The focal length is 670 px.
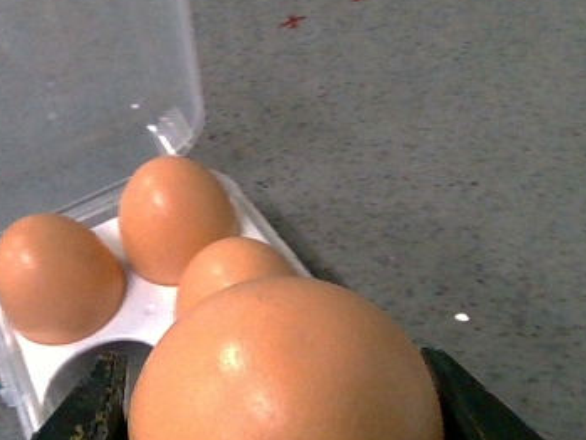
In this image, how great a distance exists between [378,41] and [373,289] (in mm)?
177

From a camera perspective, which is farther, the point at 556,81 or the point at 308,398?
the point at 556,81

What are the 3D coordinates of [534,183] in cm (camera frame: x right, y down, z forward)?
(10.0, -1.5, 29.5)

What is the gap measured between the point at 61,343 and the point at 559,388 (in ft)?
0.536

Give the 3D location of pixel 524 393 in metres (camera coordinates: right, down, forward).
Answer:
(0.075, 0.057, 0.228)

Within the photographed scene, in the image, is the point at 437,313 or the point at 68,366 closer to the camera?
the point at 68,366

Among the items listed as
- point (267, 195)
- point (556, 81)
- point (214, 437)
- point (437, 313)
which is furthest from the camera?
point (556, 81)

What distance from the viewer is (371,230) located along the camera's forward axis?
0.926 feet

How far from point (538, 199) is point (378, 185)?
64 mm

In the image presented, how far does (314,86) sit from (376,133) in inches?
2.04

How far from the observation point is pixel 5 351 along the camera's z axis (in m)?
0.209

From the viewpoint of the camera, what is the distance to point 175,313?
20.4 cm

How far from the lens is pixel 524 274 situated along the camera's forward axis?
262 mm

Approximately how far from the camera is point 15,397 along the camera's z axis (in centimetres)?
19.5

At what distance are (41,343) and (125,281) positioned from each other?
0.117 ft

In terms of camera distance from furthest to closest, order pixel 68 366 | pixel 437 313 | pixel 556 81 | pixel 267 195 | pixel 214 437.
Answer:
pixel 556 81, pixel 267 195, pixel 437 313, pixel 68 366, pixel 214 437

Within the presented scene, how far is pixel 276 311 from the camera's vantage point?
8.3cm

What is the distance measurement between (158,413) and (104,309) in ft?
0.479

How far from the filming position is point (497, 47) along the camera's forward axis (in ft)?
1.203

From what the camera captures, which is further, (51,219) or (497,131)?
(497,131)

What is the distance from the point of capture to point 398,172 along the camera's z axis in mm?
306

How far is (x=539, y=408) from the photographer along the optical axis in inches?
8.82

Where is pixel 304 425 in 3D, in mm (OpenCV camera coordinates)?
(1, 23, 75)
